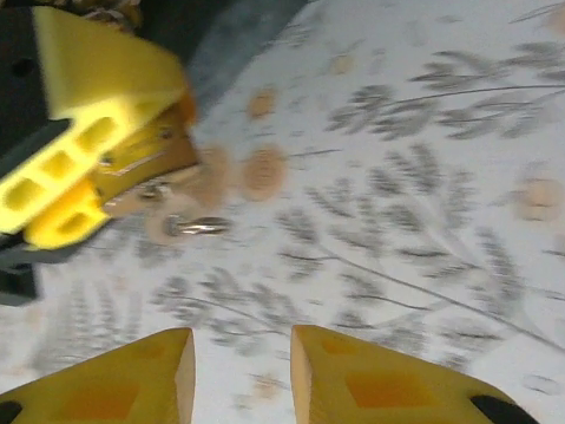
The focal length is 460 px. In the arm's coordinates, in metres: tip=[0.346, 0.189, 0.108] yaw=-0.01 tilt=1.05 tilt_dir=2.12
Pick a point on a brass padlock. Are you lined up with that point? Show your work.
Brass padlock: pixel (144, 156)
Where the gripper would land, going straight down: (427, 349)
Error right in the image ≈ -0.025 m
Error up in the image ≈ 0.048 m
Image right, in the arm's axes = (cos(yaw), sin(yaw)) = (cos(-0.01), sin(-0.01)) = (1.000, -0.010)
Image up, in the arm's axes = (-sin(yaw), cos(yaw)) = (0.010, 1.000)
Move = error right * image right + error up * image up = -0.025 * (1.000, -0.010) + 0.048 * (0.010, 1.000) = (-0.025, 0.048) m
New position = tip + move = (0.346, 0.189) + (-0.025, 0.048) = (0.321, 0.237) m
Length of the move = sqrt((-0.025)^2 + 0.048^2) = 0.054 m
Lined up (within 0.02 m)? 0.054 >= 0.02, so no
